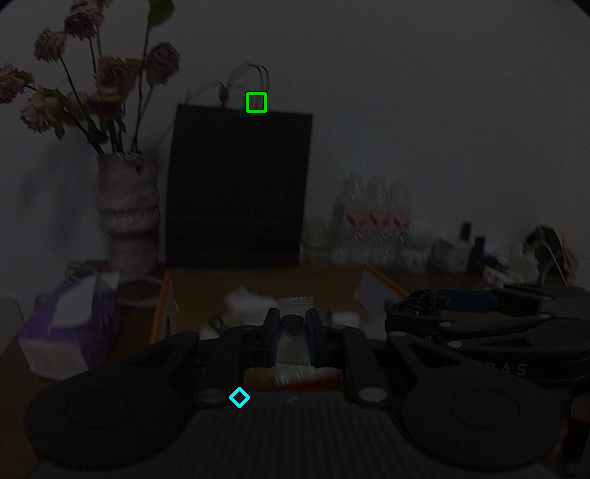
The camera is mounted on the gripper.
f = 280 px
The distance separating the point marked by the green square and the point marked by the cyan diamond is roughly 57.6 centimeters.
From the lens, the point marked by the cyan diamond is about 5.9 centimeters away.
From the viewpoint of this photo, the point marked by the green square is 51.8 centimeters away.
